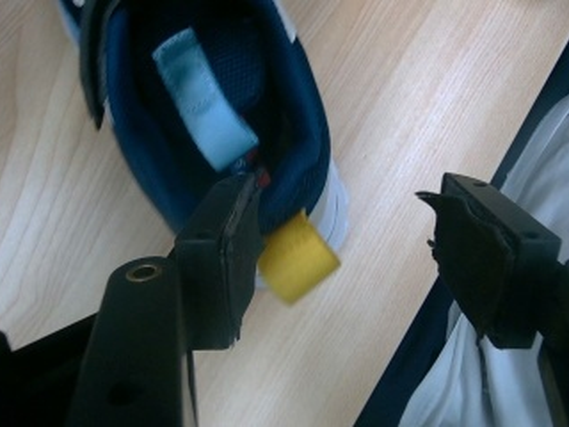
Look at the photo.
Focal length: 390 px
Prompt: how far away is the point at (450,107) from the camera in this shot
A) 32.7 cm
B) 49.1 cm
C) 73.7 cm
D) 21.8 cm
Response: D

Prompt: Need depth of the point at (514,79) from the camera.
A) 31.8 cm
B) 21.8 cm
Response: B

Prompt: depth from camera for the point at (408,20)
A) 4.8 cm
B) 21.3 cm
C) 10.1 cm
Response: B

Prompt: What depth does the camera see the point at (109,324) at?
A) 13.6 cm
B) 19.7 cm
C) 6.4 cm
D) 9.3 cm
Response: C

